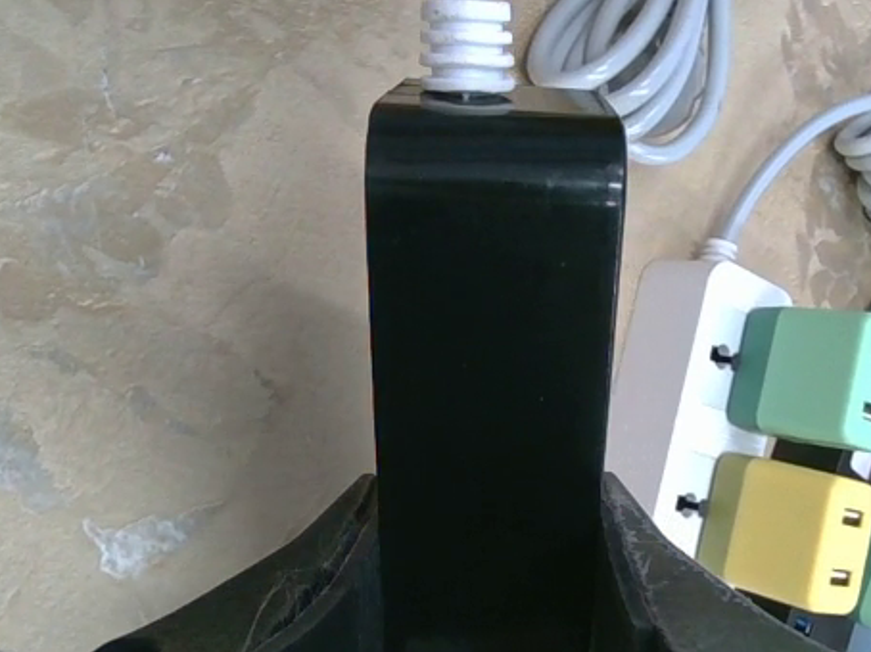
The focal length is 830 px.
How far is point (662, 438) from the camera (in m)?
0.262
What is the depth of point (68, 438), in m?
0.180
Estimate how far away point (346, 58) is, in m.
0.215
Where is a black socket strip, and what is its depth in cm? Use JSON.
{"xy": [497, 367], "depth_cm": 10.3}
